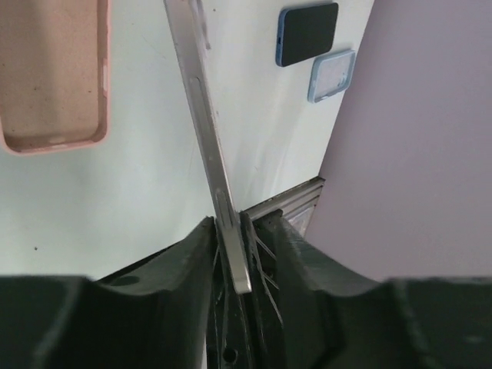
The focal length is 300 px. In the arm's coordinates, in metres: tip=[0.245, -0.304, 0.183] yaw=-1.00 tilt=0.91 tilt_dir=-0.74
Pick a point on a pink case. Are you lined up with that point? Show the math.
Pink case: at (54, 40)
Spot straight below the gripper: (77, 120)
Gap right in the image ~ 0.005 m (measured parallel to the ground, though from here the point appears left of the landing spot)
Gap up in the image ~ 0.058 m
Image right, in the arm's axes = (cos(yaw), sin(yaw)) = (cos(-1.00), sin(-1.00)) = (0.540, -0.841)
Image up, in the arm's axes = (-sin(yaw), cos(yaw)) = (0.841, 0.540)
Move = gap right * image right + gap up * image up = 0.005 * (0.540, -0.841) + 0.058 * (0.841, 0.540) = (0.051, 0.027) m
Goal = tip + move = (0.245, -0.304) + (0.051, 0.027) = (0.296, -0.277) m
Length of the move = sqrt(0.051**2 + 0.027**2) = 0.058 m
Lined up (within 0.02 m)? 0.058 >= 0.02, so no
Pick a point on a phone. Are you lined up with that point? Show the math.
Phone: at (306, 27)
Spot straight below the gripper: (77, 120)
Gap right in the image ~ 0.323 m
Gap up in the image ~ 0.016 m
Image right, in the arm's axes = (cos(yaw), sin(yaw)) = (cos(-1.00), sin(-1.00)) = (0.540, -0.841)
Image up, in the arm's axes = (-sin(yaw), cos(yaw)) = (0.841, 0.540)
Move = gap right * image right + gap up * image up = 0.323 * (0.540, -0.841) + 0.016 * (0.841, 0.540) = (0.188, -0.263) m
Goal = tip + move = (0.245, -0.304) + (0.188, -0.263) = (0.433, -0.567) m
Length of the move = sqrt(0.188**2 + (-0.263)**2) = 0.323 m
Lined up (within 0.02 m)? 0.323 >= 0.02, so no
